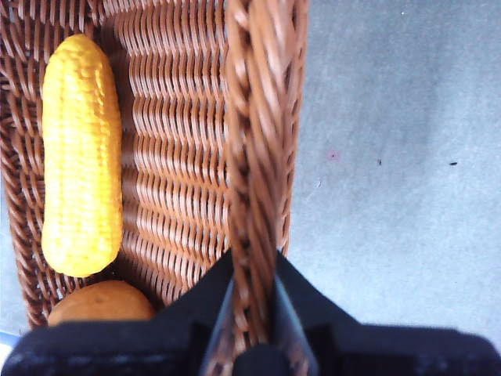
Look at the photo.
The estimate for the length of the bumpy yellow vegetable is 13.9 cm.
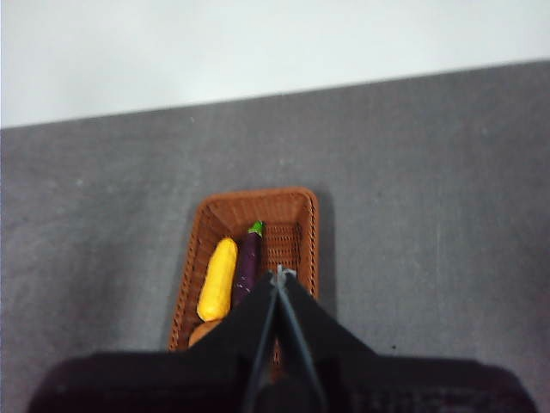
The estimate for the length of the yellow vegetable @ [215, 300] is 12.5 cm.
